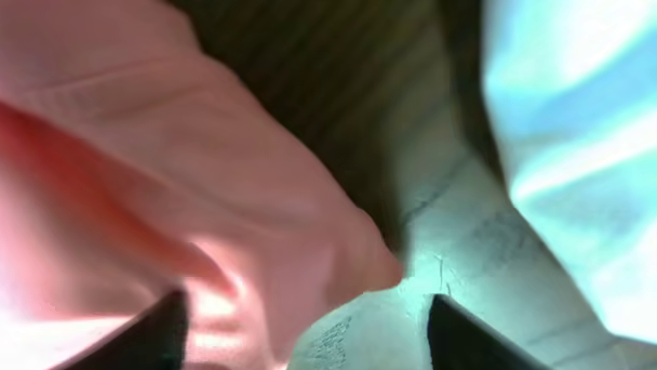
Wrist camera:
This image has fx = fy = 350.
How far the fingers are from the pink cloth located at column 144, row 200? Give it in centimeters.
The pink cloth located at column 144, row 200 is 5.5cm away.

